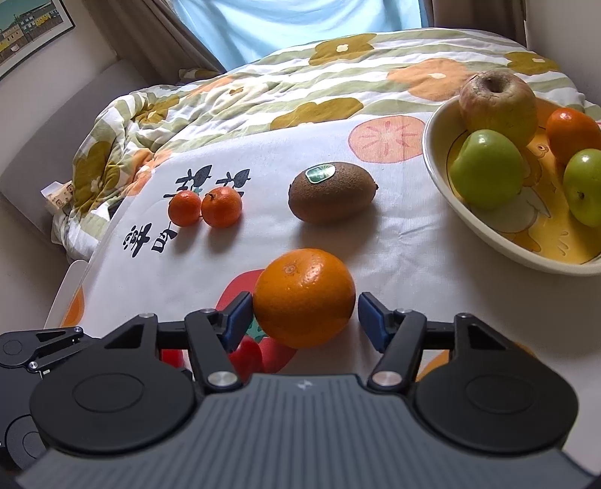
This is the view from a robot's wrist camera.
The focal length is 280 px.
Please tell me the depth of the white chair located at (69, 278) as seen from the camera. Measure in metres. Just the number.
0.246
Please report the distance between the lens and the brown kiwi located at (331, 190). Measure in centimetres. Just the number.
19.1
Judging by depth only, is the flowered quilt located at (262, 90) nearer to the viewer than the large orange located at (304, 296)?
No.
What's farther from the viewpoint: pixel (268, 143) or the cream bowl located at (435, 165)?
pixel (268, 143)
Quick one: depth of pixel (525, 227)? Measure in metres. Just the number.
0.149
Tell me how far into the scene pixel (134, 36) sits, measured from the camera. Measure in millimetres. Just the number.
1137
